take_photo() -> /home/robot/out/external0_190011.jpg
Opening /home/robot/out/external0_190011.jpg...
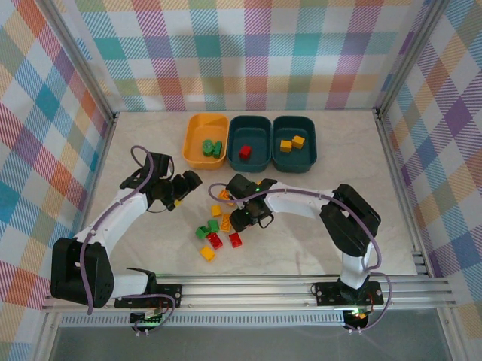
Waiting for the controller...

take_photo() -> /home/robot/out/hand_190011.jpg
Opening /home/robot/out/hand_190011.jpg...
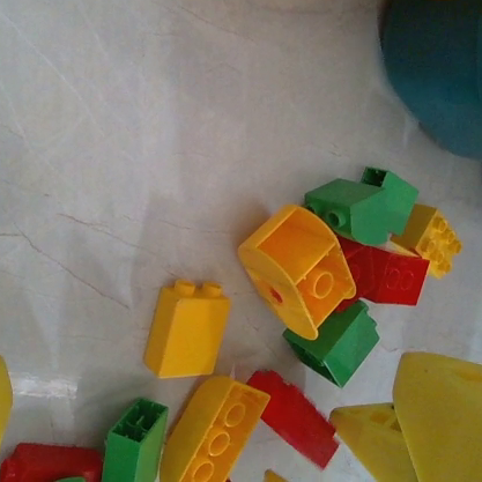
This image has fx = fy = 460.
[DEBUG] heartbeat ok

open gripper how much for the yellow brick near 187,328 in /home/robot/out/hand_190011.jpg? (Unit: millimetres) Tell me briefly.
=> The real-world width of the yellow brick near 187,328 in /home/robot/out/hand_190011.jpg is close to 35 mm.
